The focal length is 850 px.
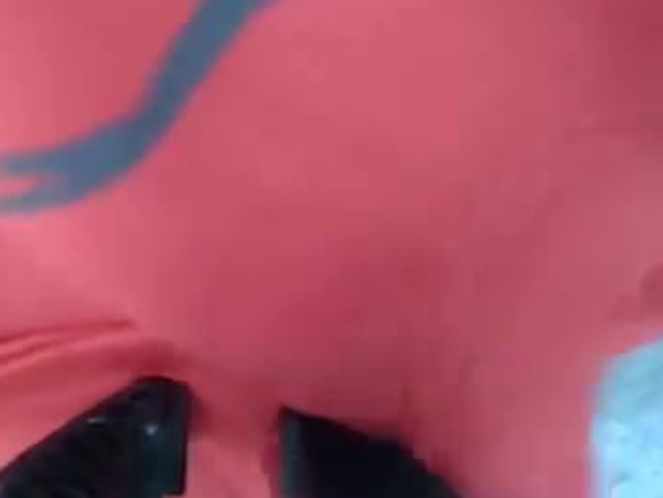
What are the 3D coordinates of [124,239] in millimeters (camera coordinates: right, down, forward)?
(-28, -1, 114)

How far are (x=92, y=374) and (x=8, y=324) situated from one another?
15 mm

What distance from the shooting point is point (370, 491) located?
0.106 metres

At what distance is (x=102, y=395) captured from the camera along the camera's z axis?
4.97 inches

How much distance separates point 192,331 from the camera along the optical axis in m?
0.123

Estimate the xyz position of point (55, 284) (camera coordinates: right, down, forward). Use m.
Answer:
(-0.039, 0.005, 0.118)

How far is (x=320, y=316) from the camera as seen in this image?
122 millimetres

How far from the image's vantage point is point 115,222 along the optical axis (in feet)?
0.369

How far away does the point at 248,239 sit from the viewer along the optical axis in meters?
0.115

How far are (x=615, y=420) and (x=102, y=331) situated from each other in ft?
0.246

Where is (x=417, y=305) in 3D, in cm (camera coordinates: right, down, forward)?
(1.2, 0.8, 12.0)

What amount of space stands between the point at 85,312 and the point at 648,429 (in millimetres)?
83

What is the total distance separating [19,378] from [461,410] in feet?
0.213

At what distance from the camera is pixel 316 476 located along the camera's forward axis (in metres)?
0.109

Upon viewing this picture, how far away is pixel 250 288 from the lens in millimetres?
119

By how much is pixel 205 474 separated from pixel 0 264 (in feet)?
0.157

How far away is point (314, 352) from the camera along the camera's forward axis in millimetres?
124
